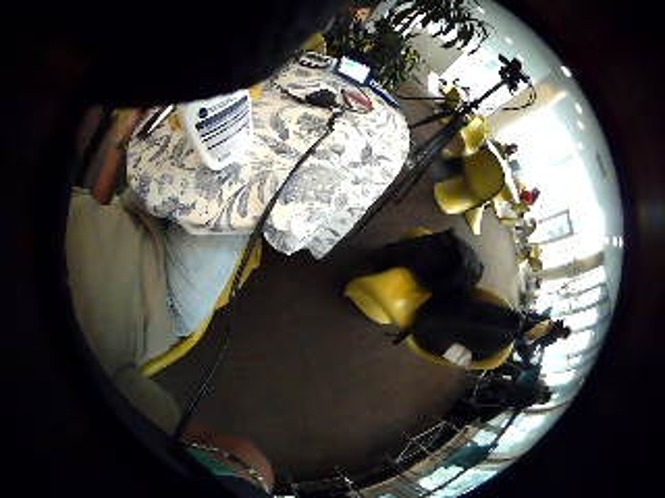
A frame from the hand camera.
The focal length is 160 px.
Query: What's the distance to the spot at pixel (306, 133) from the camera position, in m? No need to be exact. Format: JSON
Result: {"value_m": 0.28}
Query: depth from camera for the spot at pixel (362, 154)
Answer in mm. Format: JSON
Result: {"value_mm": 303}
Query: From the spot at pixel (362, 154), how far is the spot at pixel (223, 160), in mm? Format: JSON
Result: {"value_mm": 264}
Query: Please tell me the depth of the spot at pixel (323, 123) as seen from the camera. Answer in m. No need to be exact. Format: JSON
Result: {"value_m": 0.29}
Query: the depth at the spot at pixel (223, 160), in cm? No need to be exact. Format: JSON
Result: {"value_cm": 20}
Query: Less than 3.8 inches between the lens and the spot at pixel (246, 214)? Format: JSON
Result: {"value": false}
